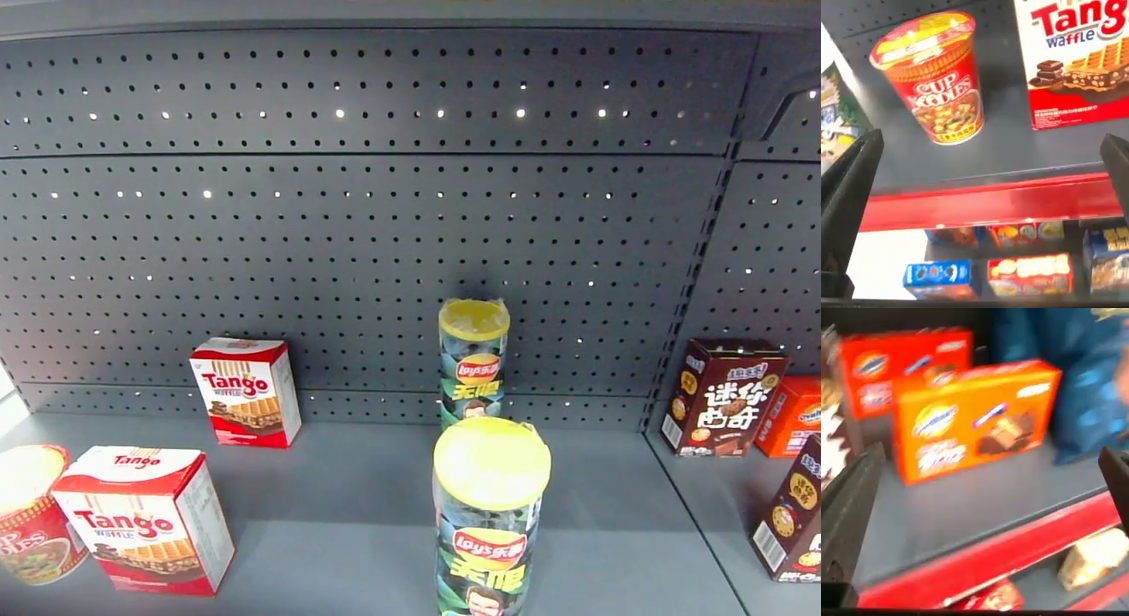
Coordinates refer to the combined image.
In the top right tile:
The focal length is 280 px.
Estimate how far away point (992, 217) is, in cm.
26.2
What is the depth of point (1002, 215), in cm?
25.9
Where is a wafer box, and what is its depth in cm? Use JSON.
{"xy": [1090, 59], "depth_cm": 21.5}
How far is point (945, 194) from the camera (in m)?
0.263
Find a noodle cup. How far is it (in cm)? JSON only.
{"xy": [940, 77], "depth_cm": 23.0}
